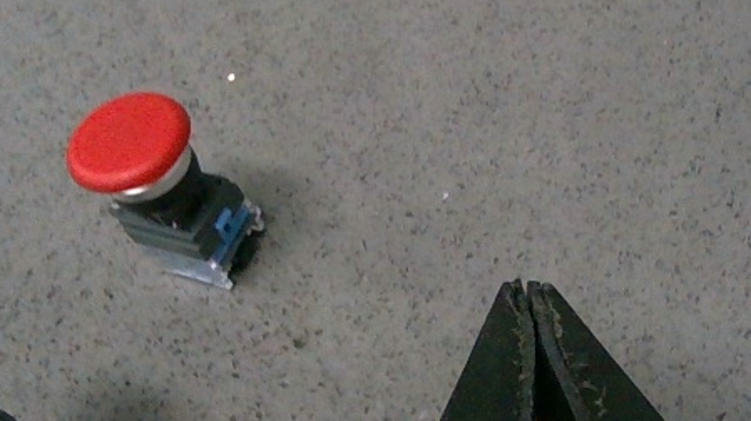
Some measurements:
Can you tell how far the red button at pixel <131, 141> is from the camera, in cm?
20.8 cm
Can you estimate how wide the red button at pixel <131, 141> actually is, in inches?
1.5 in
